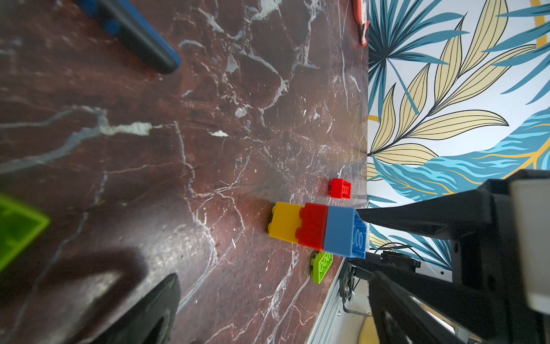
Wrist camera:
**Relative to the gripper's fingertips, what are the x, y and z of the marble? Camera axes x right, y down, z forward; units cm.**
(-6.3, -5.5, 0.7)

